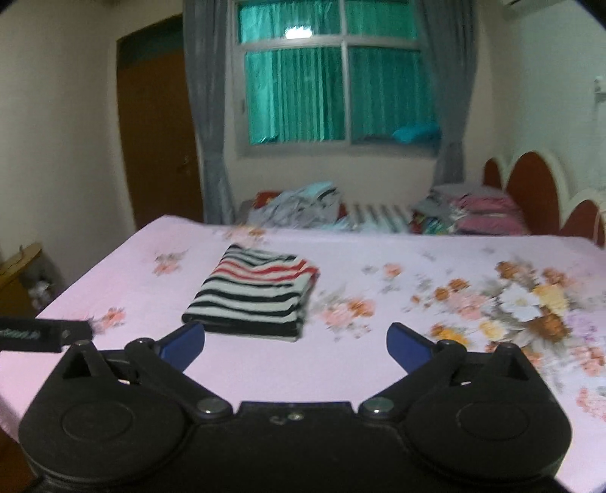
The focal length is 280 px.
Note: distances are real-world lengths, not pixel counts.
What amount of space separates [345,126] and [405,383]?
2262 mm

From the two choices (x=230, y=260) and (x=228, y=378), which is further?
(x=230, y=260)

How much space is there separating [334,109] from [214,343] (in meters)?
2.06

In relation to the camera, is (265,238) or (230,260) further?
(265,238)

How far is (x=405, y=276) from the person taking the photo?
2.130 ft

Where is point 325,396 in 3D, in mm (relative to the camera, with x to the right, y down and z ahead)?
(36, 197, 369)

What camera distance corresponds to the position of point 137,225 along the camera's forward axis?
251.5cm

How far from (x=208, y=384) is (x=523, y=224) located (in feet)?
5.19

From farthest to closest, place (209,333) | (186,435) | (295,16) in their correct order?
(295,16) > (209,333) > (186,435)

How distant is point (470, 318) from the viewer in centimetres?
48.7

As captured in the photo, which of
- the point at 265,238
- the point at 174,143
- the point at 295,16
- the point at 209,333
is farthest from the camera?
the point at 174,143

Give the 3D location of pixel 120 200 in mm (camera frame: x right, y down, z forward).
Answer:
(-1802, -583, 2382)

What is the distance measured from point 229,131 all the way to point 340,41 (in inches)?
45.79

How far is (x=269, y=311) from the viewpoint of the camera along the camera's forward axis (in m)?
0.51

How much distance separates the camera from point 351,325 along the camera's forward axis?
507 mm

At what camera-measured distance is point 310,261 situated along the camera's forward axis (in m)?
0.72

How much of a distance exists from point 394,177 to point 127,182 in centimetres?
244.5

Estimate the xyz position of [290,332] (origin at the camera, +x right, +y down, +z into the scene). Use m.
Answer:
(-0.017, 0.130, 0.489)

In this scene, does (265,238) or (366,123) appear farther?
(366,123)

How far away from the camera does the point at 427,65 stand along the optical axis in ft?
5.29

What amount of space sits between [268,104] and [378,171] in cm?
103.4

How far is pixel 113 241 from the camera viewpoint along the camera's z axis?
232.3cm

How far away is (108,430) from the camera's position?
40mm
